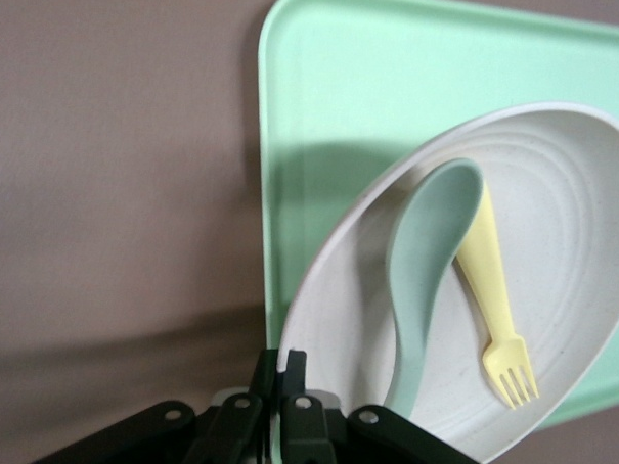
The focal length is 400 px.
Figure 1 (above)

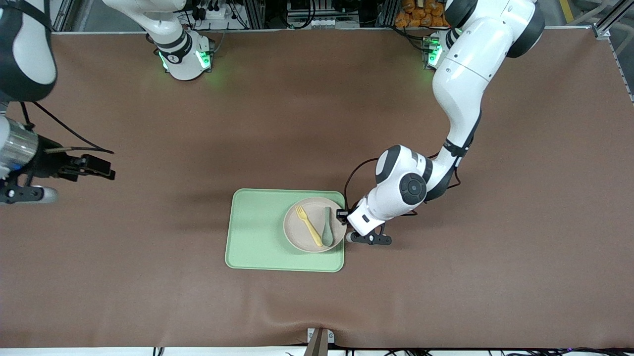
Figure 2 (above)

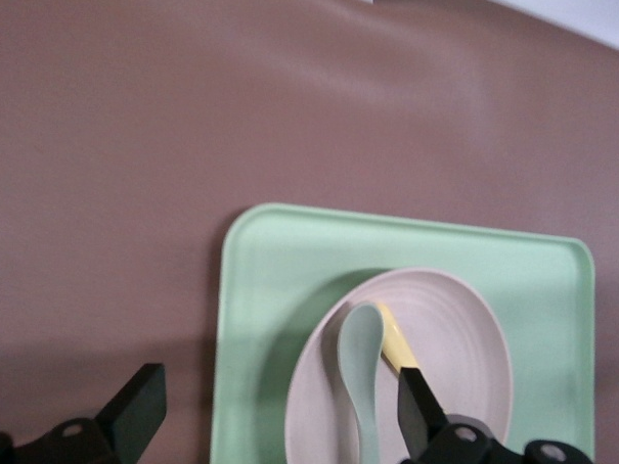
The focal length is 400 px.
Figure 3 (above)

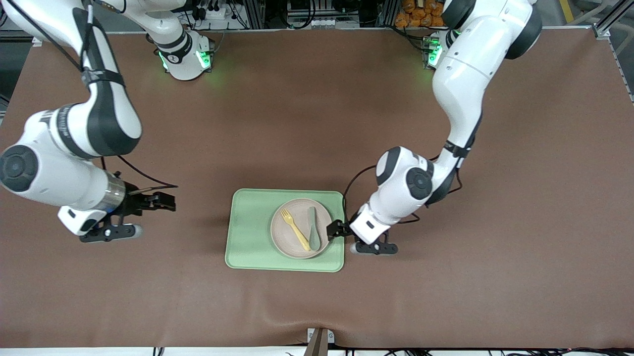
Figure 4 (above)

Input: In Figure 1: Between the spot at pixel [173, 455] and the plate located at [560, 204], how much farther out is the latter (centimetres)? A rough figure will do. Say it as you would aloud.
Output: Ten centimetres.
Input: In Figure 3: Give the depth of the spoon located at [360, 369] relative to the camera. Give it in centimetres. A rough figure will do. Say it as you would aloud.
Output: Twenty-four centimetres.
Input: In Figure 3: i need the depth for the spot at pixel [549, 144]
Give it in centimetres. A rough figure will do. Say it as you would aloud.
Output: Forty centimetres.
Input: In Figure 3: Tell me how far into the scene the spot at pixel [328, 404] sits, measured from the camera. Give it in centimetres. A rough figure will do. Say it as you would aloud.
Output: Twenty-seven centimetres.
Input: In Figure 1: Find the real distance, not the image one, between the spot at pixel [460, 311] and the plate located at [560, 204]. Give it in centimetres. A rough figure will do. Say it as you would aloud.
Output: Eight centimetres.
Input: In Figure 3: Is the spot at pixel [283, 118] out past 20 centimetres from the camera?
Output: Yes.
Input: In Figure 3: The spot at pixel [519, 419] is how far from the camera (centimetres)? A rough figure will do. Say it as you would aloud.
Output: Thirty-five centimetres.
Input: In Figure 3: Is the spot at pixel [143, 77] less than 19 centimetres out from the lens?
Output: No.
